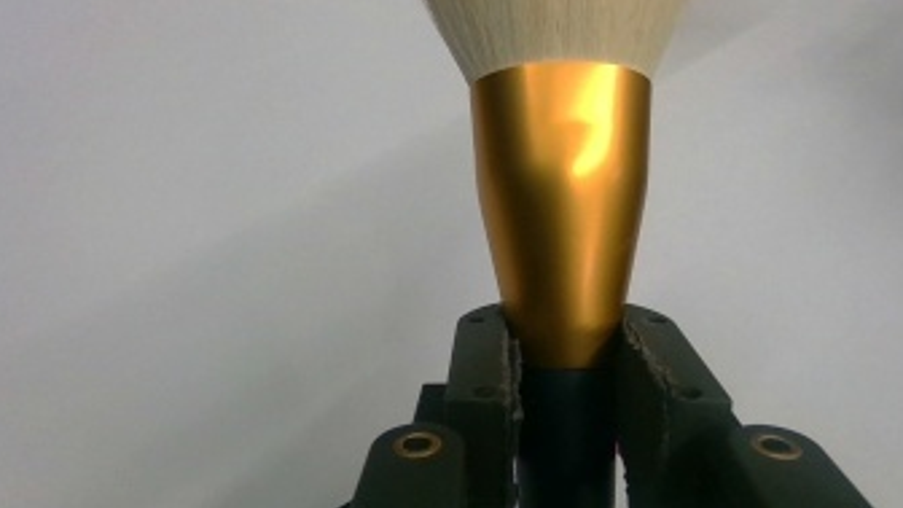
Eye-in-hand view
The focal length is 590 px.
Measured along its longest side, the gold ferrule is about 4 centimetres.
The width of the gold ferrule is 2 centimetres.
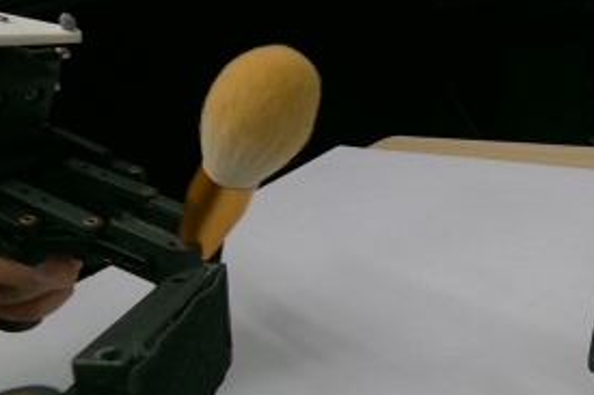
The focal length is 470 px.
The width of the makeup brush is 3 centimetres.
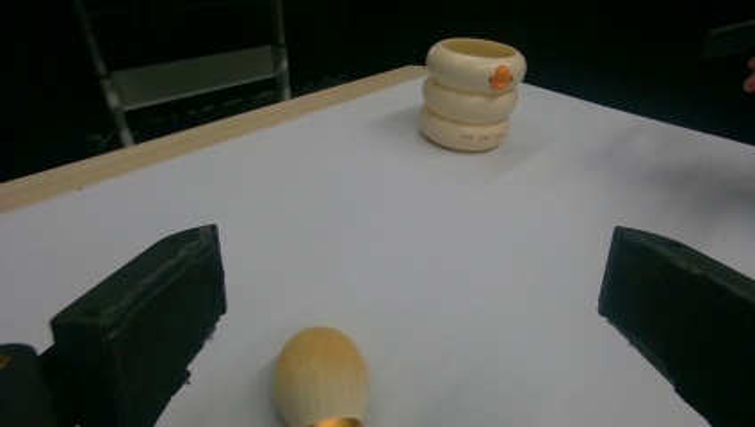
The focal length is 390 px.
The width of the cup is 10 centimetres.
